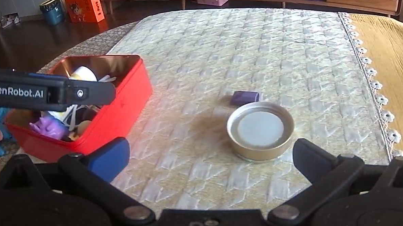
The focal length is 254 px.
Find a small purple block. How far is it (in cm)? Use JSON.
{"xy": [244, 97], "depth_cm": 33.3}
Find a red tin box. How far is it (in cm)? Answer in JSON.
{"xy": [122, 101], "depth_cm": 31.3}
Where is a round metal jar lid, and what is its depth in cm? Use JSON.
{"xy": [260, 131], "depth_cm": 27.5}
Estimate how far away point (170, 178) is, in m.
0.261
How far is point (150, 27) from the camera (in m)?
0.591
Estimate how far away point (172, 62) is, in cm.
46.3
